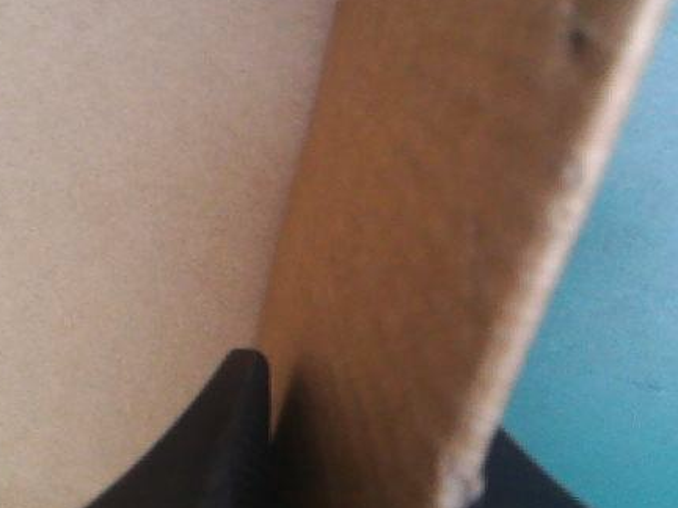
At what distance from the camera does pixel [99, 57] appear? Answer in millimetres.
roughly 159 millimetres
Is the camera more than 440 millimetres away from pixel [561, 468]? (Y/N)
N
Based on this photo, what's the distance between pixel [561, 468] and pixel [57, 395]? Answer in millimetres.
roughly 117 millimetres
Kindly provide the distance between pixel [262, 166] and pixel [603, 303]. Answer in millimetres.
roughly 78 millimetres
between pixel [440, 165] and pixel [262, 166] which is further from camera
pixel [262, 166]
How far apart, point to point, are pixel [61, 29] and pixel [99, 57]? Answer in millimetres.
roughly 10 millimetres
Where along the depth axis is pixel [603, 303], counting from the camera? Answer in millimetres.
roughly 167 millimetres
the camera and pixel [61, 29] less than 300 millimetres apart? (Y/N)
Y
